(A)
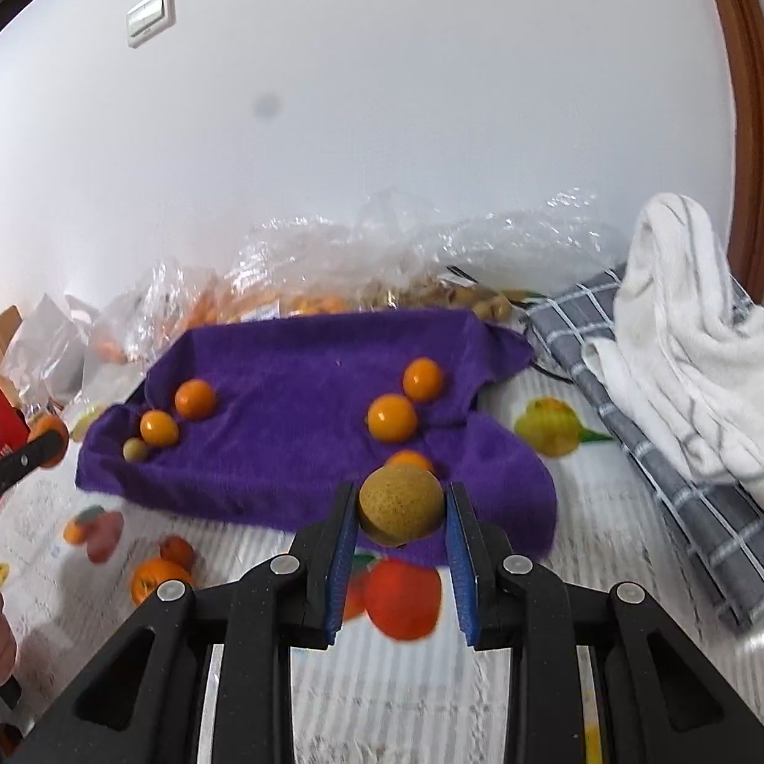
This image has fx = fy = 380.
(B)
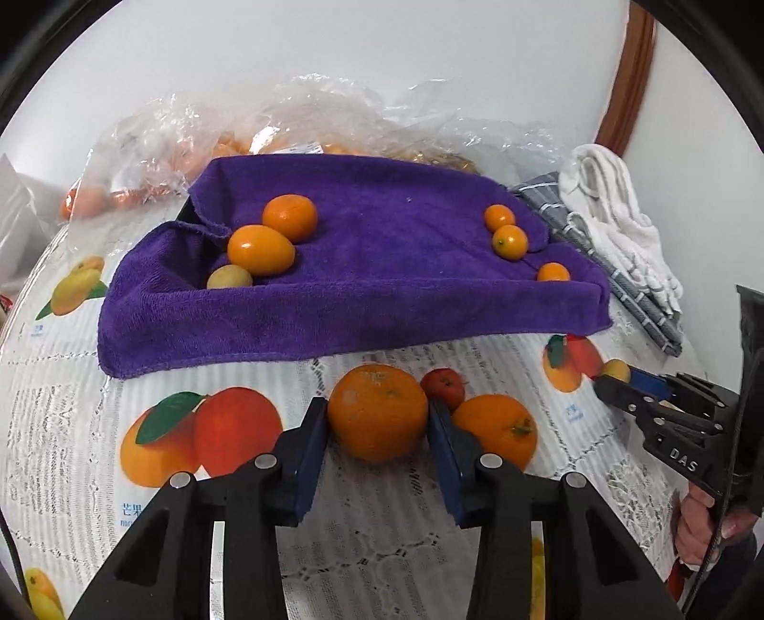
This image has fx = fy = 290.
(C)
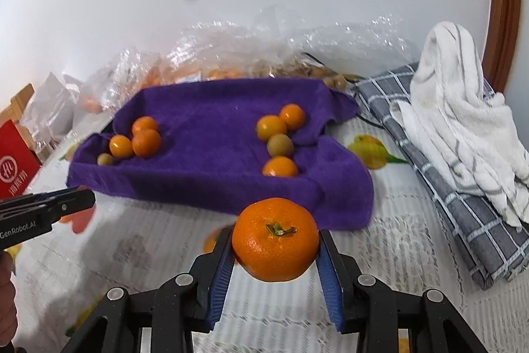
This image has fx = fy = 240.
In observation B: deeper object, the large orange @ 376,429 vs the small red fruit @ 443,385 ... small red fruit
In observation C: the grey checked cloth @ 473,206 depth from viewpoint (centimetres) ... 16.3
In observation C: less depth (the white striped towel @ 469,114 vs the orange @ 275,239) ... orange
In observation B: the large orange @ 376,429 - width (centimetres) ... 3.6
